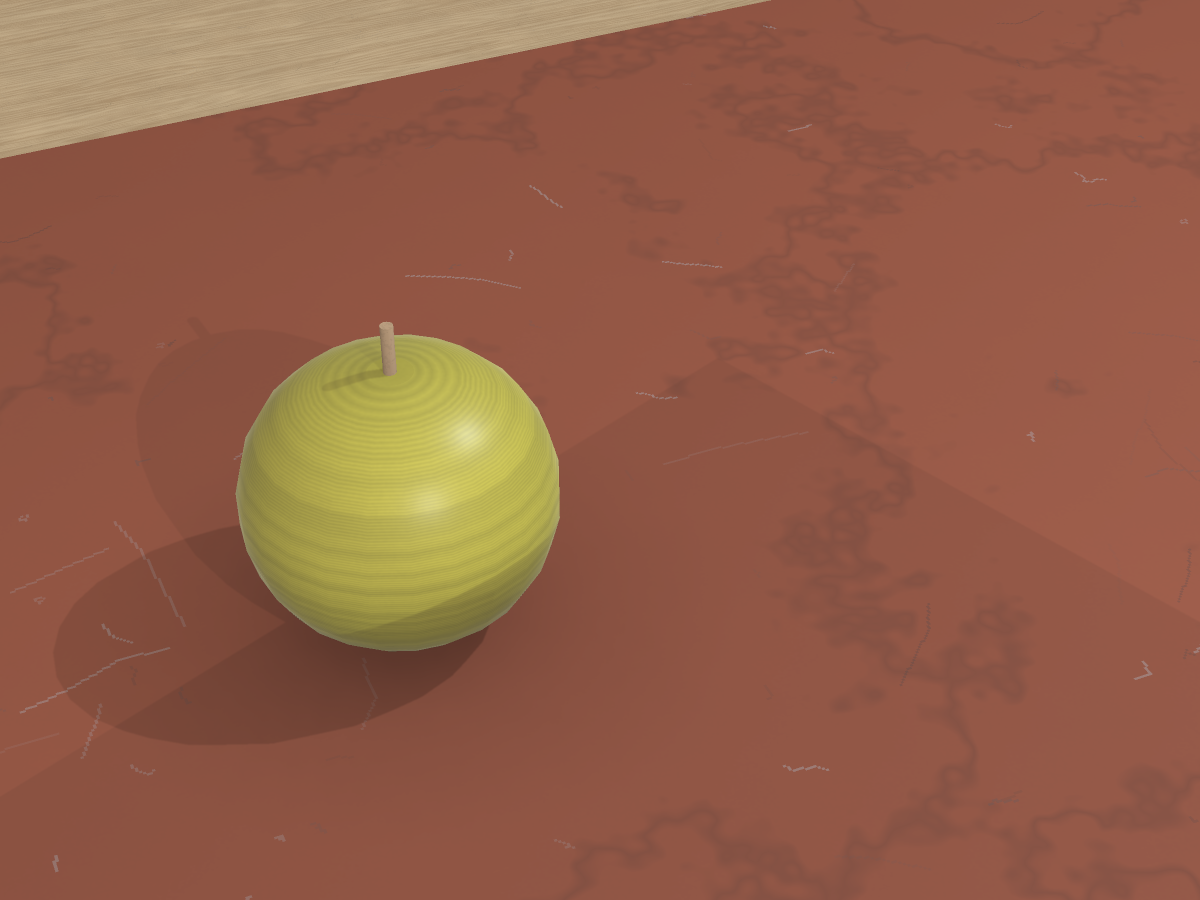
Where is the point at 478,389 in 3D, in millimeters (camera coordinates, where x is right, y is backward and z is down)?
(-22, -403, -11)

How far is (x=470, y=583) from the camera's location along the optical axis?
39.8 cm

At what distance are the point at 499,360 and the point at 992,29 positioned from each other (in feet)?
0.685

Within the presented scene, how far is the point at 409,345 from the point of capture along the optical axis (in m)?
0.411

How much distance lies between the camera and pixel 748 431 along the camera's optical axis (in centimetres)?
48.0

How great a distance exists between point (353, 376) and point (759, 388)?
0.121m

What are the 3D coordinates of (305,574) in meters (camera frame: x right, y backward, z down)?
(-0.053, -0.397, 0.022)

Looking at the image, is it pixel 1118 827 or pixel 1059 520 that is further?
pixel 1059 520

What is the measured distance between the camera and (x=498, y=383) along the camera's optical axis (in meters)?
0.408

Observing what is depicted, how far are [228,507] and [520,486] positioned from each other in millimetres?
87

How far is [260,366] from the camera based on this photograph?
50.0 centimetres

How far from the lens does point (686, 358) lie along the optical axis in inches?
19.74

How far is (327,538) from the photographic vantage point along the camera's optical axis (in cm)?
39.1

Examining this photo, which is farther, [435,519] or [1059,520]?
[1059,520]

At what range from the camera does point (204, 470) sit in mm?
470

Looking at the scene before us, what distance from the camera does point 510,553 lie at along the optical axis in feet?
1.315

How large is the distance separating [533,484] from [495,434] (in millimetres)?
12

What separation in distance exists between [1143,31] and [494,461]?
31.1cm

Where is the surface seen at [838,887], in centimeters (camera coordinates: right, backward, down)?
(4.1, -37.8, 7.5)

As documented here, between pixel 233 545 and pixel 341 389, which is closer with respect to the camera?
pixel 341 389

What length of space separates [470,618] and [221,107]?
2047 mm
